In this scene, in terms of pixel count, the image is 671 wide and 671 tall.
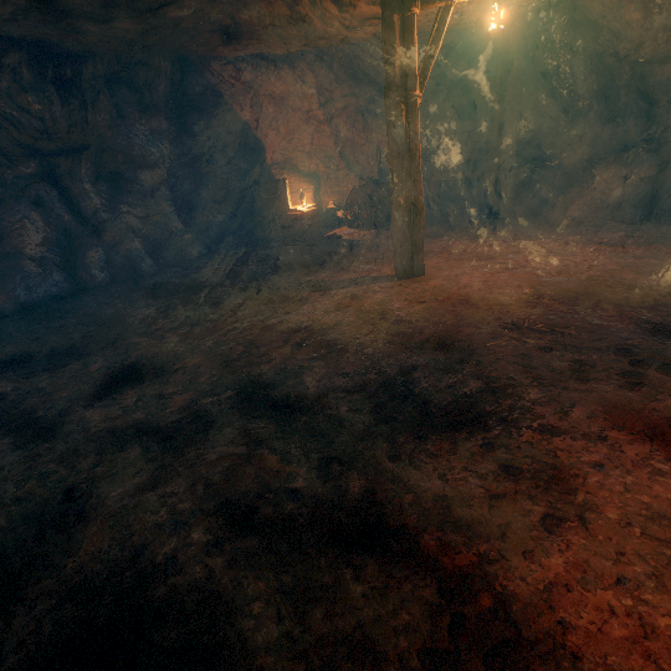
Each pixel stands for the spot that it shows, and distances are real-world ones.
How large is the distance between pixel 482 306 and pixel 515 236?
14.6 ft

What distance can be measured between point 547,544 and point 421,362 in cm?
242

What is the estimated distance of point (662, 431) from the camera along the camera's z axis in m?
3.09

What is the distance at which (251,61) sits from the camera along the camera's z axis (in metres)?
12.2

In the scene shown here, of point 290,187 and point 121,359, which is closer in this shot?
point 121,359

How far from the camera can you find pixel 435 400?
3.89 metres

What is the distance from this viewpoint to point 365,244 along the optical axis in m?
10.6

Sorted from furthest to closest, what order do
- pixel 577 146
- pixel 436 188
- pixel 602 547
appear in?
pixel 436 188 > pixel 577 146 > pixel 602 547

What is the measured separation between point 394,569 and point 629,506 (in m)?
1.55

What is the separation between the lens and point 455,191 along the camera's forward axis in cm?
1467

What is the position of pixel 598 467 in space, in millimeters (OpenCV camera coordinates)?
(1870, 949, 2813)

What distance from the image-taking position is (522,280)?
6271 mm

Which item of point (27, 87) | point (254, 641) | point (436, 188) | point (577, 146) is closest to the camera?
point (254, 641)

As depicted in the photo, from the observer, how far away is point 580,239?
8257 millimetres

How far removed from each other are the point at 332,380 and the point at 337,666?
2.71 metres

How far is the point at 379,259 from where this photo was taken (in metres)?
9.20

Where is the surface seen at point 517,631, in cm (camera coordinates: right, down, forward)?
(94, 154, 200)

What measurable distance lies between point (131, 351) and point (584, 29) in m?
12.3

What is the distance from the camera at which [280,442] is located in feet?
11.6

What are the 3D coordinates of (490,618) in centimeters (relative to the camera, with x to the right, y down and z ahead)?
(83, 153, 209)

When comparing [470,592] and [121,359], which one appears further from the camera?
[121,359]

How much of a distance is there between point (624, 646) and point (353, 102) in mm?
15982

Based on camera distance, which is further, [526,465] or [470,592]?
[526,465]
